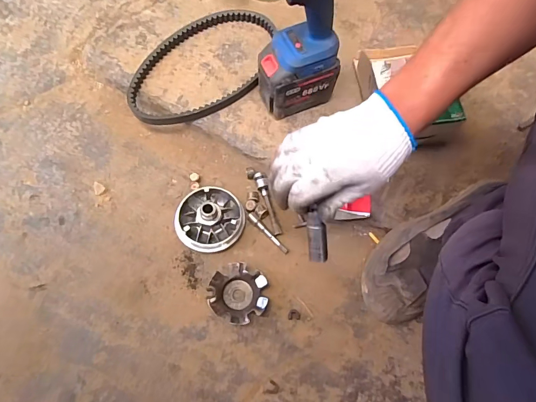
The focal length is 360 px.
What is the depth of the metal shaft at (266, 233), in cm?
55.3
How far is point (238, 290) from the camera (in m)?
0.500
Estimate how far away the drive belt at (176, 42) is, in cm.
63.7
